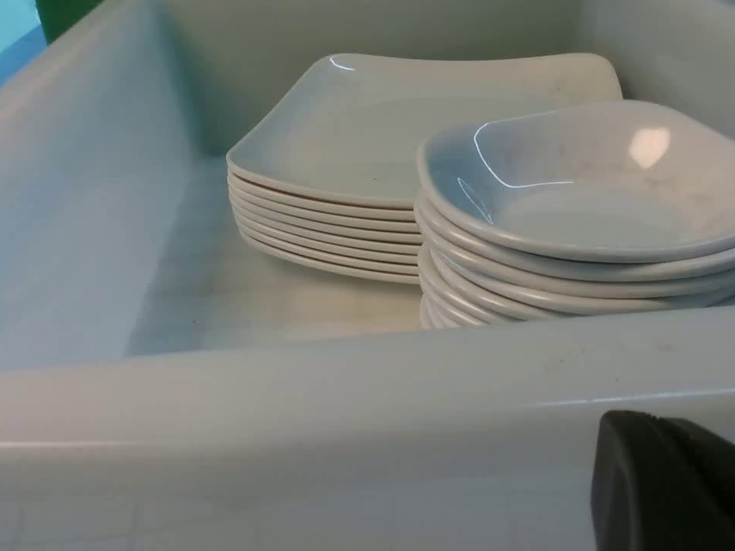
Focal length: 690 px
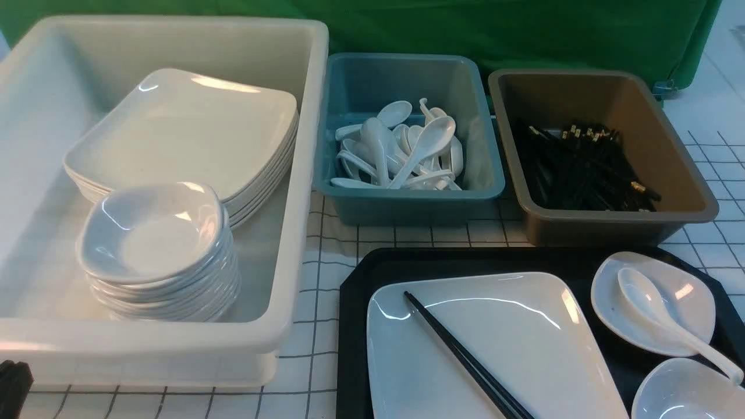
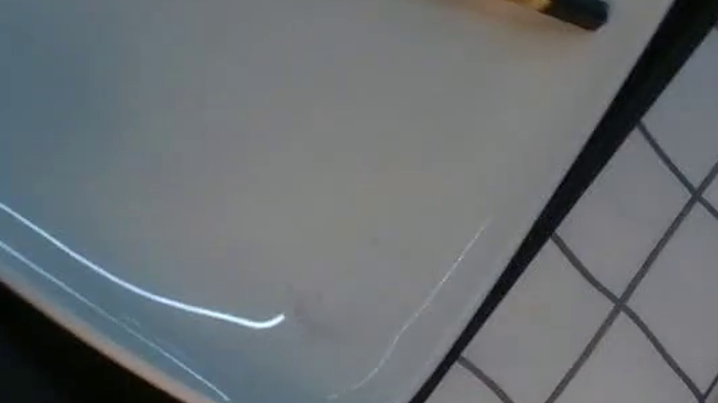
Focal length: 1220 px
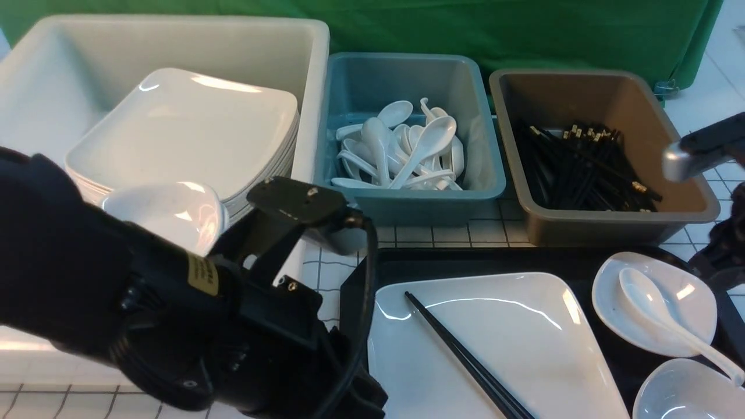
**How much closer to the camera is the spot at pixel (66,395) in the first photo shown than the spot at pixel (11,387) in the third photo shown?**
97 millimeters.

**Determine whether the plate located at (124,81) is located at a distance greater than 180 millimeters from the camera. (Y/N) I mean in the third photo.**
Y.

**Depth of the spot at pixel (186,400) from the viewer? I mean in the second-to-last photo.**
Approximately 260 millimeters.

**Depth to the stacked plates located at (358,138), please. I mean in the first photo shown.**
Approximately 456 millimeters.

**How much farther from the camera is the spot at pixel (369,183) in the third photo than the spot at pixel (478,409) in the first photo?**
177 millimeters.

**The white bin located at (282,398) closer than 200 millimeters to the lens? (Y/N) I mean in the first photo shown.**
Y.

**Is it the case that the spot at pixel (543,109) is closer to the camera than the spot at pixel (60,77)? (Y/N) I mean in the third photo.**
N.

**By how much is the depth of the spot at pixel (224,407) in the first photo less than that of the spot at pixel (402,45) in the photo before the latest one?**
183 millimeters.

